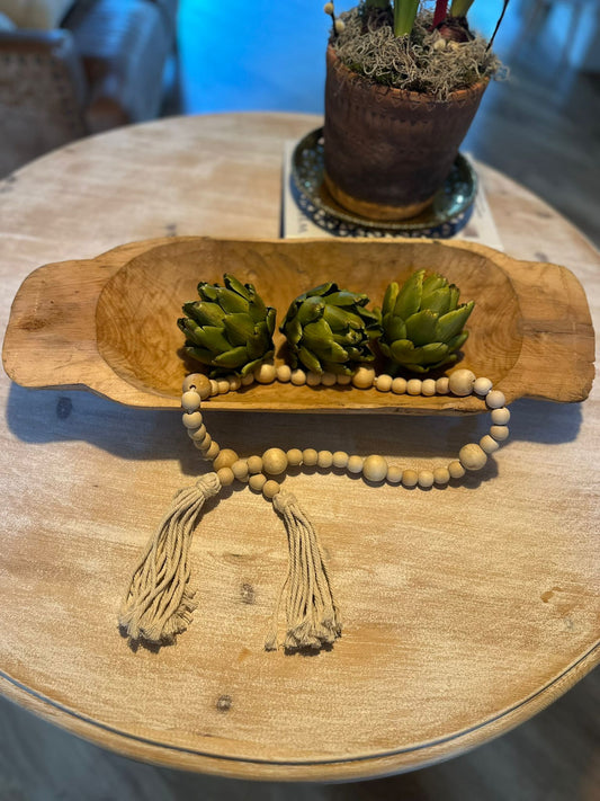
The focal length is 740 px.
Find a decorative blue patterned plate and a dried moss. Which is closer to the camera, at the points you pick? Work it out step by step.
Decorative blue patterned plate: pixel (352, 224), depth ~ 92.1 cm
Dried moss: pixel (410, 53), depth ~ 77.1 cm
Depths: 77.1 < 92.1
Closer: dried moss
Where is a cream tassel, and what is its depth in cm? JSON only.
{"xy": [167, 570], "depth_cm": 66.1}
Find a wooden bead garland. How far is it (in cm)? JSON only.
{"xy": [265, 472], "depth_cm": 73.6}
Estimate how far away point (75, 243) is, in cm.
90.2
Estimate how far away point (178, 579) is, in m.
0.661
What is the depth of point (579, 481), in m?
0.743
